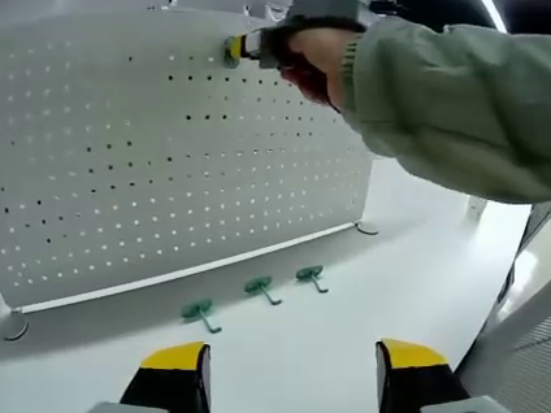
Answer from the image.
Operator: How much distance separates the camera from the point at column 179, row 91, in cm? Answer in JSON.
Robot: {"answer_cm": 30.3}
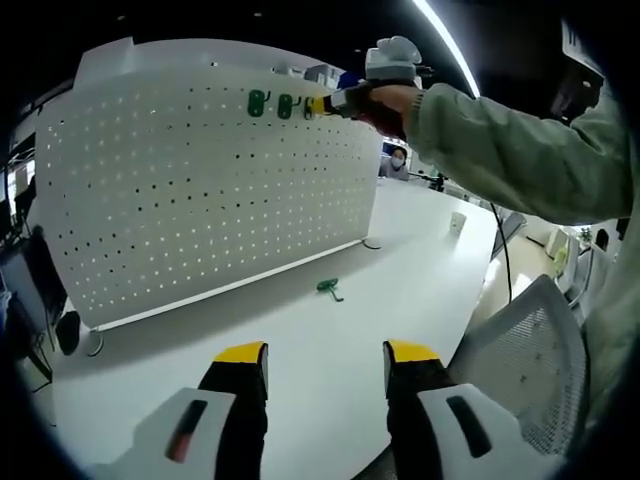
Operator: How much distance separates the camera from the point at column 281, row 156, in cm? Answer in JSON.
Robot: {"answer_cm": 32.6}
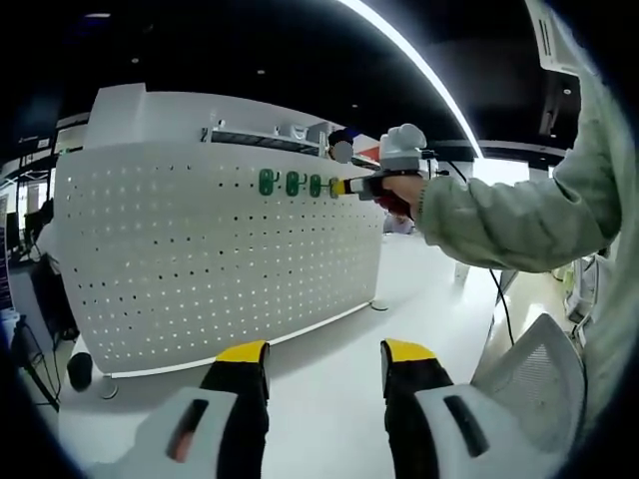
Operator: How much distance separates the camera from the point at column 396, row 246, in cm? Answer in JSON.
Robot: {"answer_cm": 144.3}
